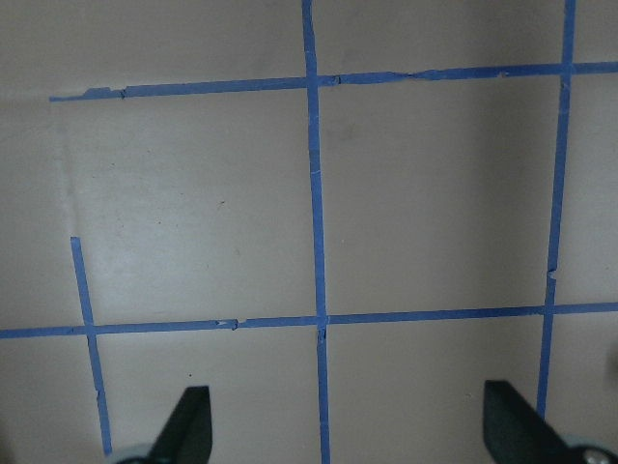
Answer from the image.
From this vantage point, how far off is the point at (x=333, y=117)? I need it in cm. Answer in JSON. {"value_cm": 42.9}
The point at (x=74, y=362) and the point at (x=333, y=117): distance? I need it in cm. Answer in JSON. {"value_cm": 37.9}
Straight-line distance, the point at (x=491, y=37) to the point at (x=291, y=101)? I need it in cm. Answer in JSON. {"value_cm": 19.3}
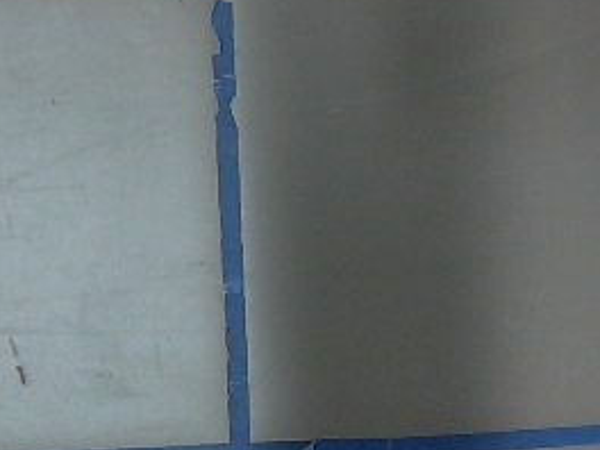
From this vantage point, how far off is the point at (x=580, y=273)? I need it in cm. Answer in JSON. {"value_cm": 50.9}
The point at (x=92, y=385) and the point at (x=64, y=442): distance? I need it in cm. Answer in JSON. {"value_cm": 3.2}
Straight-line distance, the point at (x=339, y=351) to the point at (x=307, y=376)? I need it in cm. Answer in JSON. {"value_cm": 2.0}
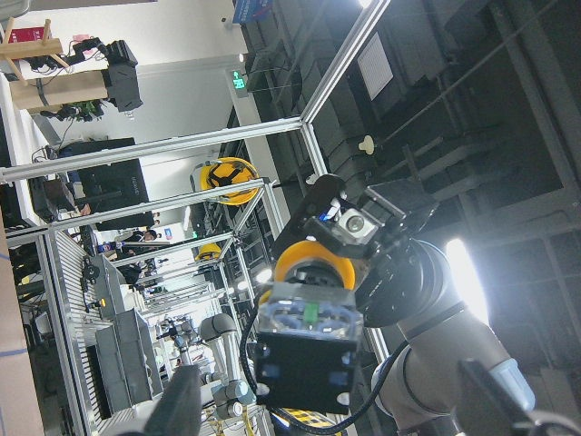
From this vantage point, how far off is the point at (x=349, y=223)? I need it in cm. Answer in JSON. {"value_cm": 25.2}
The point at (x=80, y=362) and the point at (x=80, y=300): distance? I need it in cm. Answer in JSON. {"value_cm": 37.3}
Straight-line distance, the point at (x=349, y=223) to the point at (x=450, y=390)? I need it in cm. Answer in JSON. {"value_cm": 23.6}
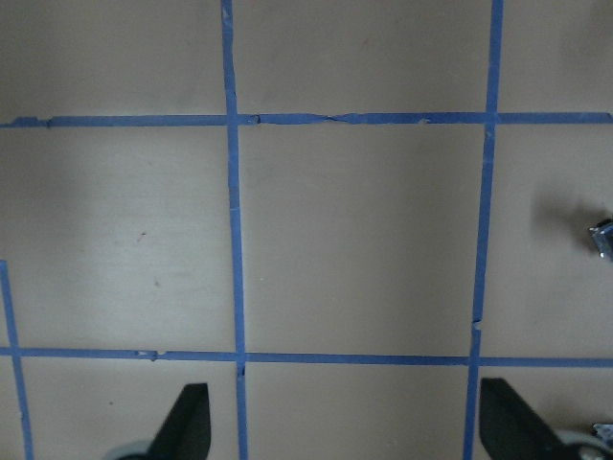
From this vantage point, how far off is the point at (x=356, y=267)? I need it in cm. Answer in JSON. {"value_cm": 44.1}
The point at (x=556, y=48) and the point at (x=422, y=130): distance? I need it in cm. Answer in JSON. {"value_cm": 13.4}
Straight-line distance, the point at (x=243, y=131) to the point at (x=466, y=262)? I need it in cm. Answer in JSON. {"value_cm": 24.9}
